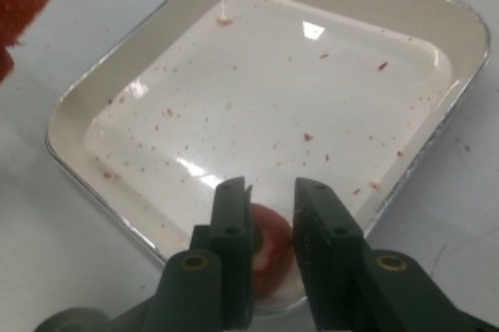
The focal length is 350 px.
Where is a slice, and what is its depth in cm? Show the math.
Position in the image: (269, 252)
Endpoints: (272, 209), (274, 292)
Apparent span = √((274 - 272)² + (292 - 209)²) = 83 px
True span ≈ 2.2 cm
Depth = focal length × true span / apparent span = 350 × 2.2 / 83 = 9.3 cm
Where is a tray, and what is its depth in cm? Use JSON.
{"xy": [464, 24], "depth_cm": 13.5}
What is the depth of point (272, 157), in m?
0.14
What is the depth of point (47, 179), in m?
0.17
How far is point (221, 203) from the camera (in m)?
0.09
